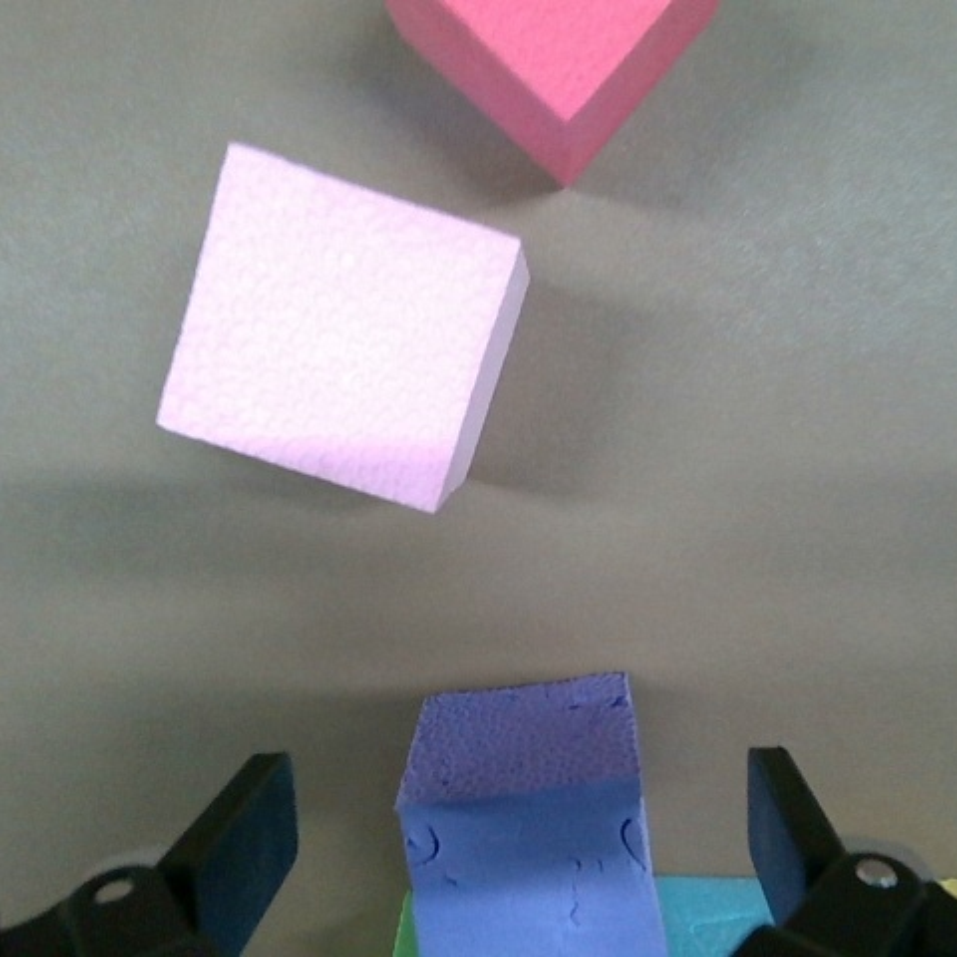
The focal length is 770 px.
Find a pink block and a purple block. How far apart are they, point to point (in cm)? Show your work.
Pink block: pixel (351, 319), depth ≈ 15.1 cm
Purple block: pixel (519, 798), depth ≈ 16.8 cm
Difference in the image plane ≈ 10.6 cm
Depth difference = 16.8 − 15.1 = 1.7 cm
Straight-line distance = √(difference in the image plane² + depth difference²) = √(10.6² + 1.7²) = 10.7 cm
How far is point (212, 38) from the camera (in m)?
0.202
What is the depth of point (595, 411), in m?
0.219
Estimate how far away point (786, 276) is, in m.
0.216
